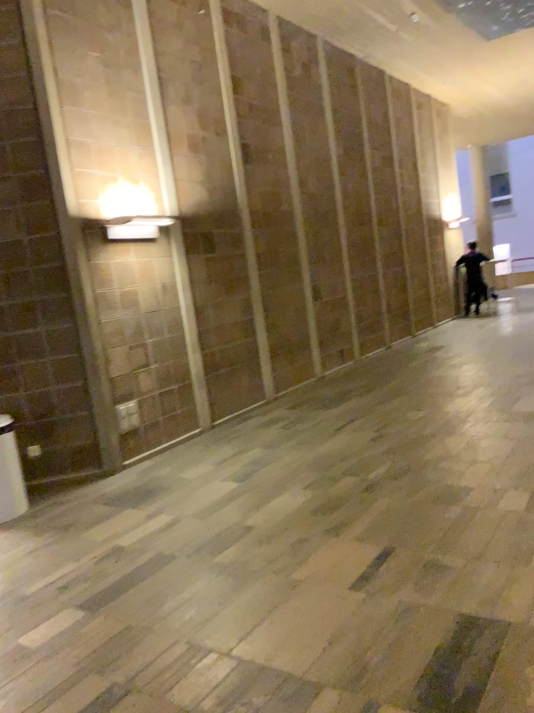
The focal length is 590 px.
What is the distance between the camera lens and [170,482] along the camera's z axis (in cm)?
461

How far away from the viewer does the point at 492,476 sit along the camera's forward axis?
378 centimetres

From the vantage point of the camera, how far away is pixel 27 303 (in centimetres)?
474

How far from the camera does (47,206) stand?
15.7 ft

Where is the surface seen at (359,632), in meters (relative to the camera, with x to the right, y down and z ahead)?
(0.38, 1.14, 2.38)

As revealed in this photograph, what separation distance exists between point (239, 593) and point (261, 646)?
0.45 metres

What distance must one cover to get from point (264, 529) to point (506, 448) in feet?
6.32

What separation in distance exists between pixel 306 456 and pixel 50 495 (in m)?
2.06

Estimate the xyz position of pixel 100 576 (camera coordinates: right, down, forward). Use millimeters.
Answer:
(-895, 1230, 3193)

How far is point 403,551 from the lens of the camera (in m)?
2.99

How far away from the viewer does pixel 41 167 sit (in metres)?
4.74

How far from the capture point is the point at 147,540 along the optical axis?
3584 mm

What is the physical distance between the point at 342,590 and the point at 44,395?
309 centimetres

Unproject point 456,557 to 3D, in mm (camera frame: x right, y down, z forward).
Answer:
(920, 1005, 2854)

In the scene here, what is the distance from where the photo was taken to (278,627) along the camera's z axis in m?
2.50

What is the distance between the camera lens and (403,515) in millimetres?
3402

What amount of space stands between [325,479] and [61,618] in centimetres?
201

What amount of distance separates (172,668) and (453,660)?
3.50 ft
